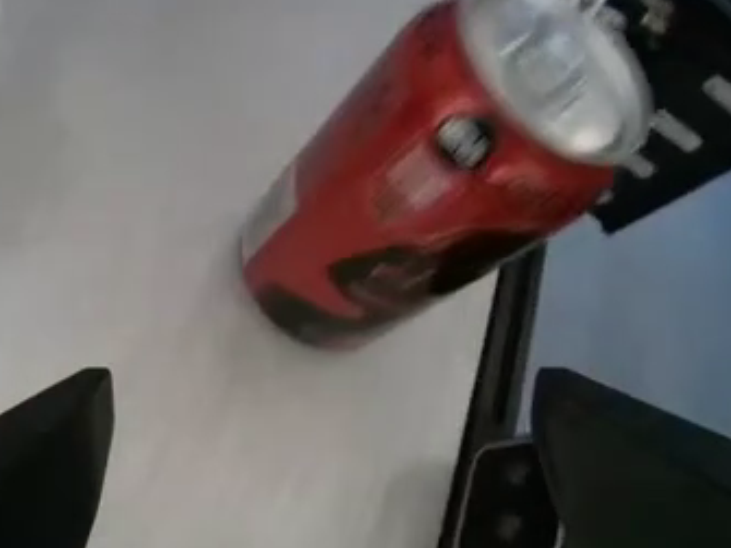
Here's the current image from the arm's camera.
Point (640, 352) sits 1.730 m from the camera.
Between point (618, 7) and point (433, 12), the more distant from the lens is point (618, 7).
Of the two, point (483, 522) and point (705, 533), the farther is point (483, 522).
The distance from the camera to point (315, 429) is 0.241 m.
